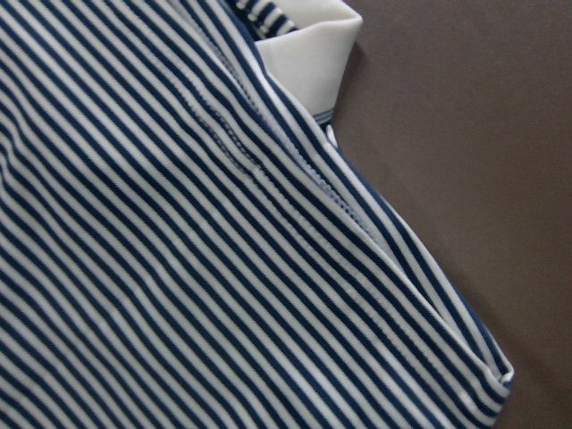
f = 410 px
Prompt: Would you say the point at (72, 298) sits under 2.9 inches away from the camera? Yes or no?
Response: No.

Prompt: Depth of the point at (362, 373) from the viewer? Round it. Say it as you would aloud.
Response: Six inches.

Prompt: I want to know how far the point at (431, 118) is from the camera. Round it. Say it as you would aloud.
Response: Six inches.

Prompt: Estimate the camera's range to the point at (399, 333). Round it. Say it as you would aloud.
Response: Six inches.

Prompt: Tell me the distance from the camera to the point at (180, 382). Round it. Say it as you would aloud.
Response: Six inches.

Prompt: Is the point at (169, 90) at less than 10 inches from the camera? Yes or no?
Response: Yes.

Prompt: Please report the distance between the lens and the point at (497, 151). Round it. Say it as you would aloud.
Response: Six inches.

Prompt: Estimate how far the point at (431, 118) lies from the point at (72, 298) in the physical scene. Round it. Say it as you would aloud.
Response: Six inches.

